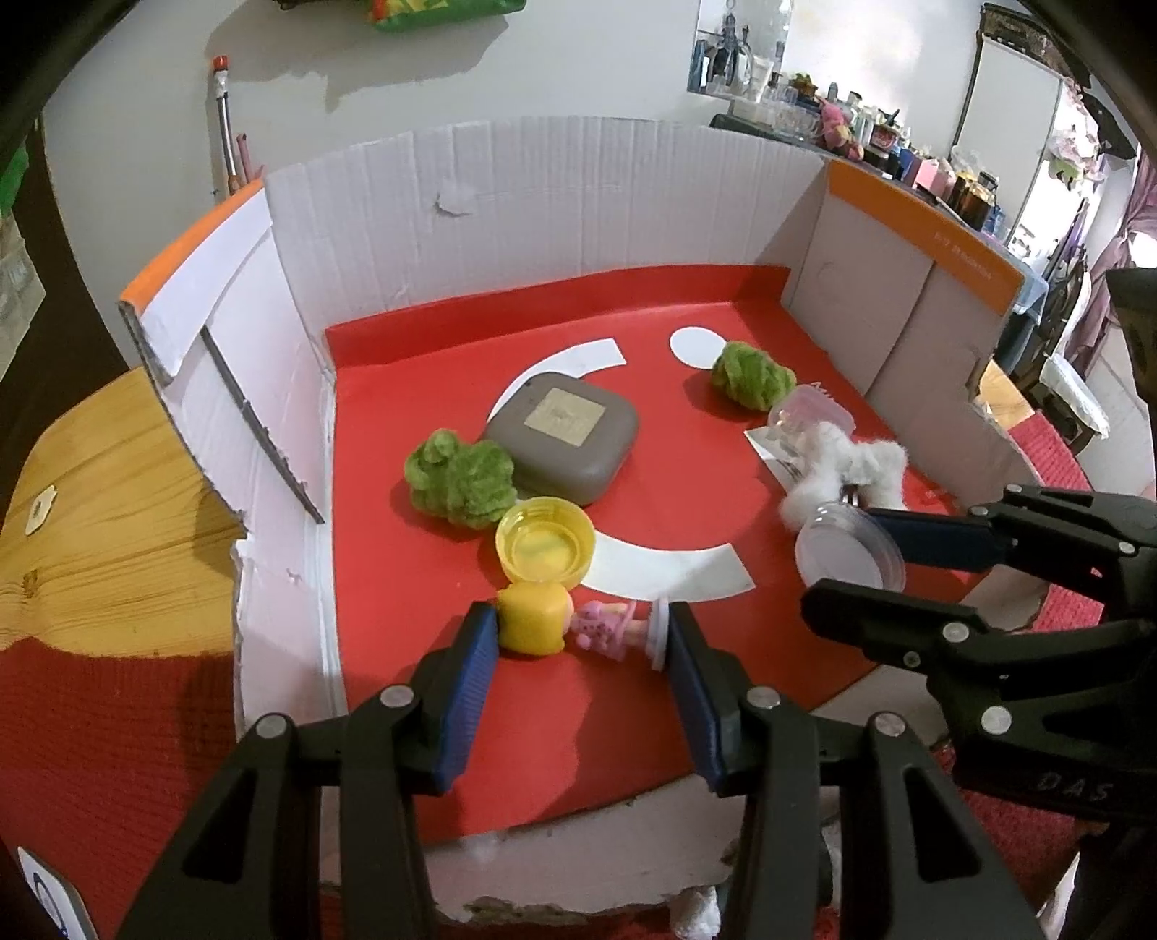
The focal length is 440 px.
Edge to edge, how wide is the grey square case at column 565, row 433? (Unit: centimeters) 4.8
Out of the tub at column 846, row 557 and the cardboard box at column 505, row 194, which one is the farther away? cardboard box
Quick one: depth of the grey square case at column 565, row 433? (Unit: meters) 0.148
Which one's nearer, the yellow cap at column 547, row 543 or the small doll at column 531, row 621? small doll
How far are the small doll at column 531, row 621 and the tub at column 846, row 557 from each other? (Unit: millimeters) 102
